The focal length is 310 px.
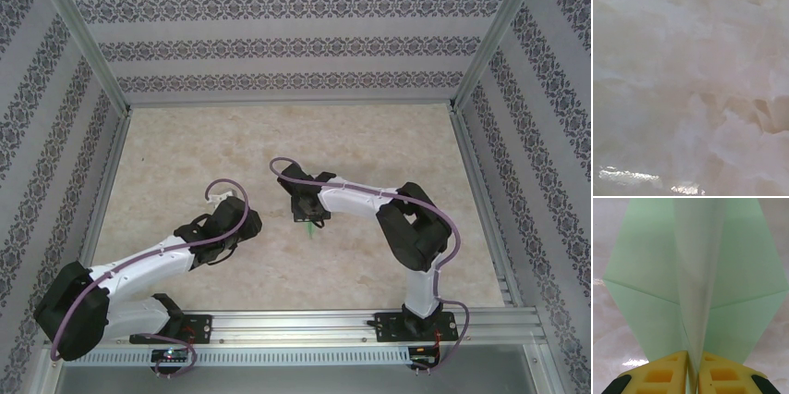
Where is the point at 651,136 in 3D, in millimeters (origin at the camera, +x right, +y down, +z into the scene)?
(-21, 21, 169)

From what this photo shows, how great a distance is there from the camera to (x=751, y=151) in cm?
18.8

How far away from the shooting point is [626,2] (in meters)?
0.177

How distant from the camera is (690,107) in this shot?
179 millimetres

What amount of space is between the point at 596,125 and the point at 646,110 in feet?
0.087

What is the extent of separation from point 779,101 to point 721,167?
0.060 metres

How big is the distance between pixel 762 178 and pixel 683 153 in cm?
5.4

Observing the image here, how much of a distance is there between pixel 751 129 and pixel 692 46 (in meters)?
0.062

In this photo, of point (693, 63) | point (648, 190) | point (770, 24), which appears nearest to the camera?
point (648, 190)

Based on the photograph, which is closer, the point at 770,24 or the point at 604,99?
the point at 604,99

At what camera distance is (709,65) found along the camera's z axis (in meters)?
0.188

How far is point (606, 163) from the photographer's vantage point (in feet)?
0.521

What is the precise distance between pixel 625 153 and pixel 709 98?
0.187 ft

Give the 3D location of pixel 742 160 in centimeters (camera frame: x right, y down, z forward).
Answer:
(3.1, 3.8, 18.5)

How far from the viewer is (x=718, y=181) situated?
0.177 m

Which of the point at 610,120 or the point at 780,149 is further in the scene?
the point at 780,149

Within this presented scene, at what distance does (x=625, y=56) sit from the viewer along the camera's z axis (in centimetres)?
17.2

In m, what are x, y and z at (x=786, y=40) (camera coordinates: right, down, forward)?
(0.066, -0.039, 0.213)

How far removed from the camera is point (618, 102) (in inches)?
6.55

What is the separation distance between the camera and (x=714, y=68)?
18.9 centimetres

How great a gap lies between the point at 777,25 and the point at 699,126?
92 millimetres

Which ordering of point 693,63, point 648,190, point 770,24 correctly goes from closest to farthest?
point 648,190, point 693,63, point 770,24
